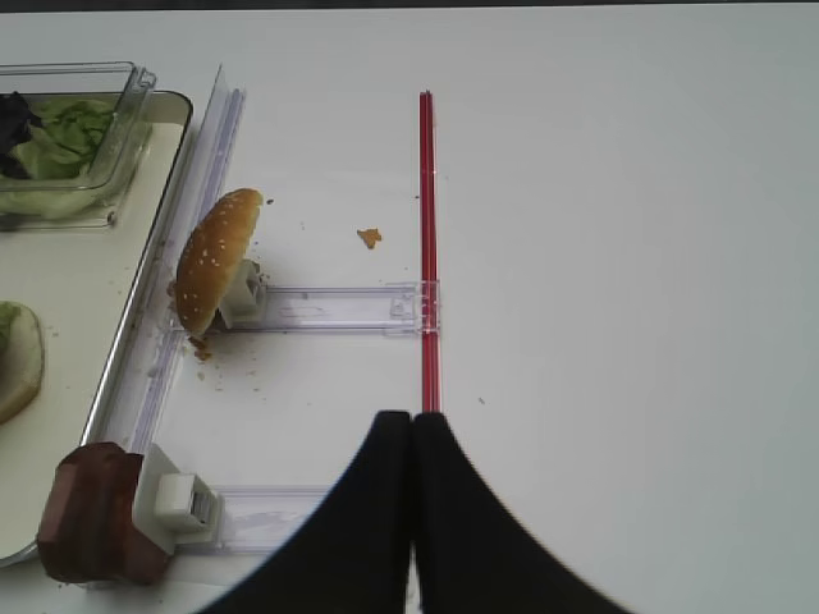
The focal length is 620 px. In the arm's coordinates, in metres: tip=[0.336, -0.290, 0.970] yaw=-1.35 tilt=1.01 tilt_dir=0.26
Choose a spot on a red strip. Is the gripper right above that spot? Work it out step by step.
Red strip: at (429, 244)
Where the gripper would land: below the picture
Gap right in the picture ≈ 0.000 m
Gap up in the picture ≈ 0.242 m
Picture right, in the arm's axes = (cos(yaw), sin(yaw)) = (cos(-1.35), sin(-1.35)) = (0.219, -0.976)
Picture up, in the arm's axes = (-sin(yaw), cos(yaw)) = (0.976, 0.219)
Move = gap right · picture right + gap up · picture up = 0.000 · (0.219, -0.976) + 0.242 · (0.976, 0.219) = (0.236, 0.053) m
Target = tip + move = (0.336, -0.290) + (0.236, 0.053) = (0.572, -0.237) m
Distance to move = √(0.236² + 0.053²) = 0.242 m
Lined up (within 0.02 m)? 0.242 ≥ 0.02, so no
